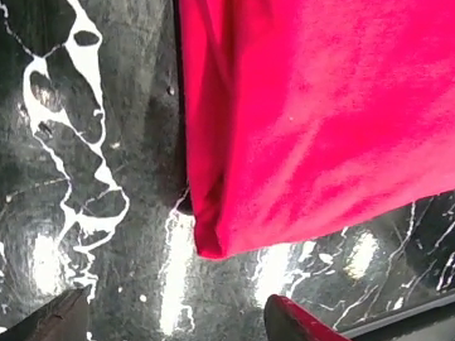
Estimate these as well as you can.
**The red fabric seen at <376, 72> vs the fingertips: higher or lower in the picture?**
higher

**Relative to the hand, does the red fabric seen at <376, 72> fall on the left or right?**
right

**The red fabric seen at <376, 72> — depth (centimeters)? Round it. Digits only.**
16

